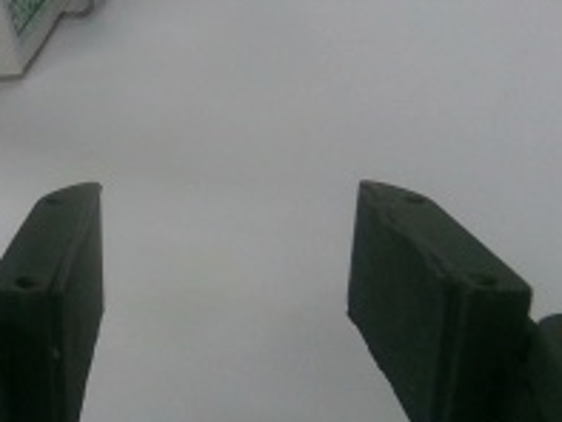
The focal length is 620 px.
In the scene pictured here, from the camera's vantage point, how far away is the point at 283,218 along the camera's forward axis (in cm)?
17.9

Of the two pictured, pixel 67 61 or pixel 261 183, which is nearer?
pixel 261 183

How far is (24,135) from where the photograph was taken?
20.7 cm

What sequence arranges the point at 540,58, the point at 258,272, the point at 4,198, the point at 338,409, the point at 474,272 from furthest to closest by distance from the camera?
the point at 540,58 > the point at 4,198 > the point at 258,272 > the point at 338,409 > the point at 474,272

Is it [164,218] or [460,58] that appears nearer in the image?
[164,218]

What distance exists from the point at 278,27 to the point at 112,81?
6.9cm

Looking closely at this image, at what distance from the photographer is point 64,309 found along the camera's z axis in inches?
2.83

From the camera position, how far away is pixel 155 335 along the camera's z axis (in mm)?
154

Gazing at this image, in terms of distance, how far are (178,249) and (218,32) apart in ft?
0.361

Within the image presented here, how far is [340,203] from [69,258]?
112mm

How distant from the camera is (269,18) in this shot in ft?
0.818

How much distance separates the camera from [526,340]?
0.075m

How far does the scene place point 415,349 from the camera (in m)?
0.084

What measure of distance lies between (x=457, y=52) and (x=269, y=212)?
9.8cm

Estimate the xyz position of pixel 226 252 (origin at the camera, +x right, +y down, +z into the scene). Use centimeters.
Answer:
(-1.5, 1.1, 17.1)

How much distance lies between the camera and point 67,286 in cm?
7.4

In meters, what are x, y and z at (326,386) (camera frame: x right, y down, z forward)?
(0.009, 0.039, 0.145)

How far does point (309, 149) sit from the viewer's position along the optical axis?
0.198m

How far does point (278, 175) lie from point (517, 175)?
0.067 m

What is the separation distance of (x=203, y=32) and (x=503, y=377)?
0.199 metres

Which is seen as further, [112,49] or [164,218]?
[112,49]

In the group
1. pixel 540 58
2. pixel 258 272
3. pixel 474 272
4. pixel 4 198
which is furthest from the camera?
pixel 540 58

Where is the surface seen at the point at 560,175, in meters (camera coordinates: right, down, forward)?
(0.076, -0.010, 0.187)
